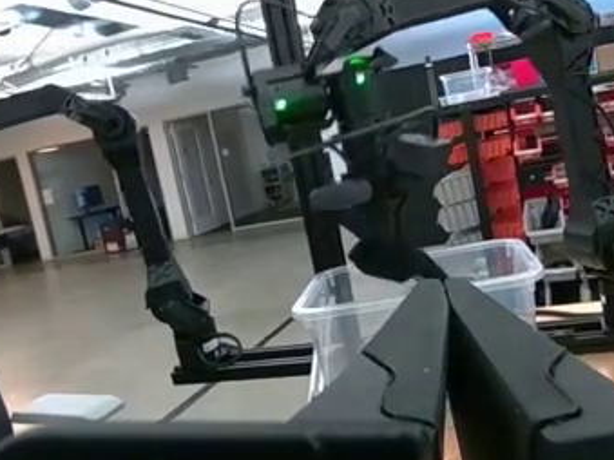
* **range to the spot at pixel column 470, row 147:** 2.663 meters
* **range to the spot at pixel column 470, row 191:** 2.736 meters
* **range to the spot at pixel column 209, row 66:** 5.344 meters
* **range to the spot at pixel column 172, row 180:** 5.532 meters
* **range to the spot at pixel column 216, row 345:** 0.910 meters
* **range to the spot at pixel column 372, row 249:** 0.638 meters
